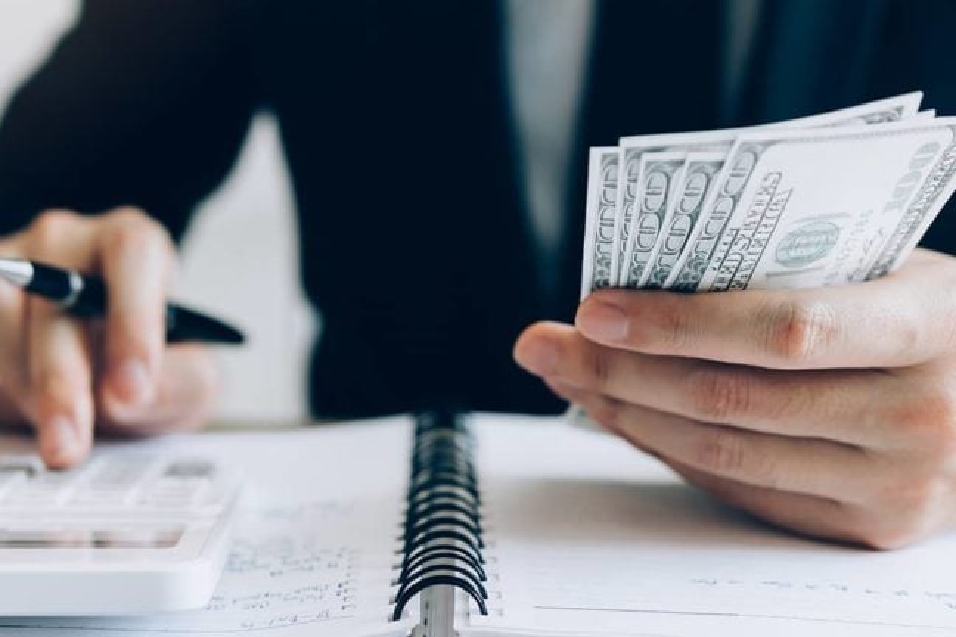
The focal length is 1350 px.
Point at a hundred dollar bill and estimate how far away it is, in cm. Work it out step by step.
Pixel: (725, 145)
Edge pixels: (618, 192), (919, 92)
Span in pixels = √((919 - 618)² + (192 - 92)²) = 317 px
Actual span ≈ 7.0 cm
Distance from the camera = focal length × actual span / span in pixels = 1350 × 7.0 / 317 = 29.8 cm
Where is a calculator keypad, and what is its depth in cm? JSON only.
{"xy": [49, 488], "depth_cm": 35.2}
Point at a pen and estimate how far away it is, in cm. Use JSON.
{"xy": [93, 298], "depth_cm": 40.5}
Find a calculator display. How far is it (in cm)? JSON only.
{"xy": [31, 538], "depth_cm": 31.4}
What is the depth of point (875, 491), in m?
0.33
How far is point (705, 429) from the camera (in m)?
0.34
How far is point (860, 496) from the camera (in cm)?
32.6
